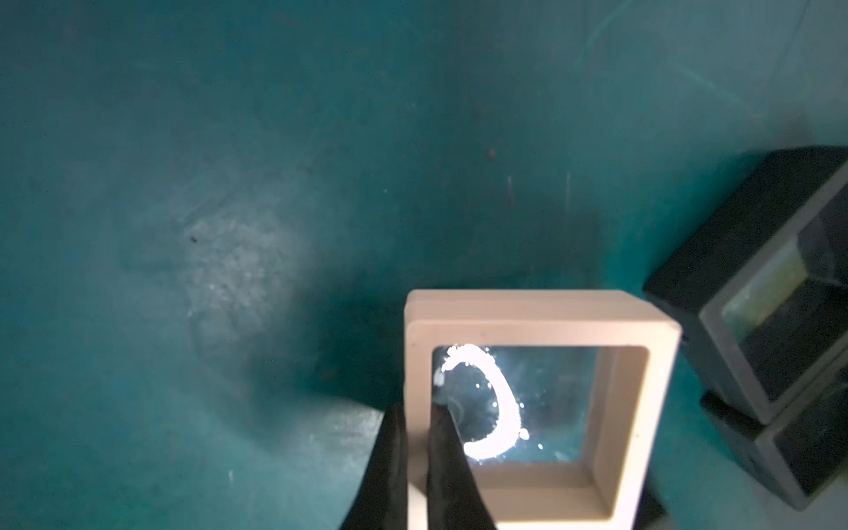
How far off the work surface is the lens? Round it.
8 centimetres
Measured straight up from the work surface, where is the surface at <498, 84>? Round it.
0 centimetres
